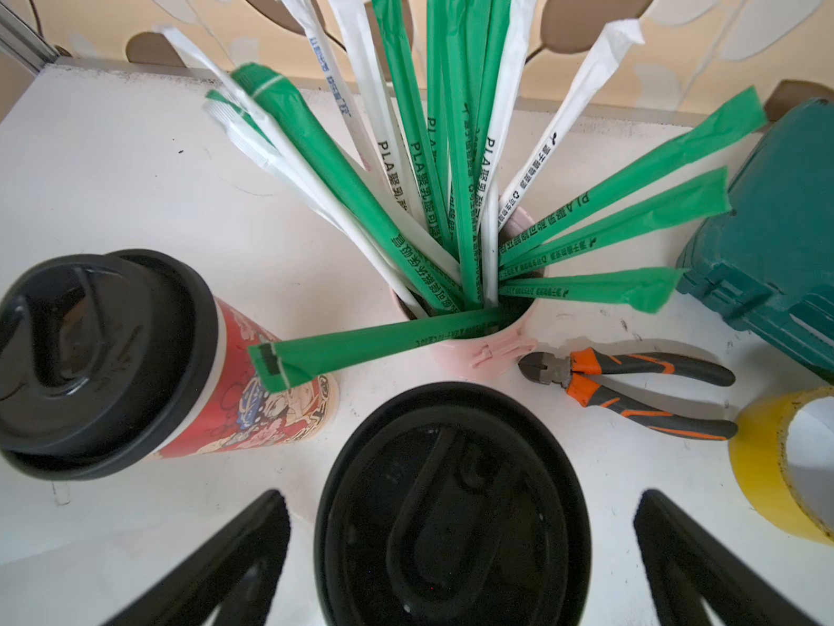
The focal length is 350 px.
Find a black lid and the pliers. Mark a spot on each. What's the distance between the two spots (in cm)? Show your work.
Black lid: pixel (452, 539), depth ~ 10.2 cm
Pliers: pixel (547, 370), depth ~ 28.3 cm
Offset across the image ~ 7.5 cm
Depth offset = 28.3 - 10.2 = 18.1 cm
Distance = sqrt(offset across the image**2 + depth offset**2) = sqrt(7.5**2 + 18.1**2) = 19.6 cm
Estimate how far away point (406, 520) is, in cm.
10.4
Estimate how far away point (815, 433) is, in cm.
26.1
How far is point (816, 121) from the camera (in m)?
0.284
